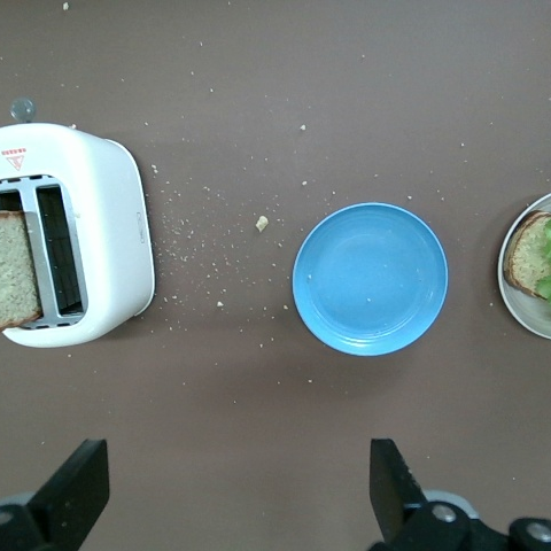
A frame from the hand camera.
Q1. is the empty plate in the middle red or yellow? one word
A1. Blue

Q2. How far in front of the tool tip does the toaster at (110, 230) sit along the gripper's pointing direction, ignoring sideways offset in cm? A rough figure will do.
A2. 29

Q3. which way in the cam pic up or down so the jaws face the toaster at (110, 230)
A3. up

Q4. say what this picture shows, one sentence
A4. A top-down view of a brown surface scattered with crumbs, with kitchen items on it and two black gripper fingers at the bottom edge.

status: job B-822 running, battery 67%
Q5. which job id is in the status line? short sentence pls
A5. The job id is B-822.

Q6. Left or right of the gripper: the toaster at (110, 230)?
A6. left

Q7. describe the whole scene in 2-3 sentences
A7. A white toaster with a slice of bread in it sits at the left on a brown surface, and an empty blue plate is near the middle. At the right edge, a partly visible plate holds bread with something green and leafy on it. Crumbs are scattered around, and the dark gripper fingers show at the bottom.

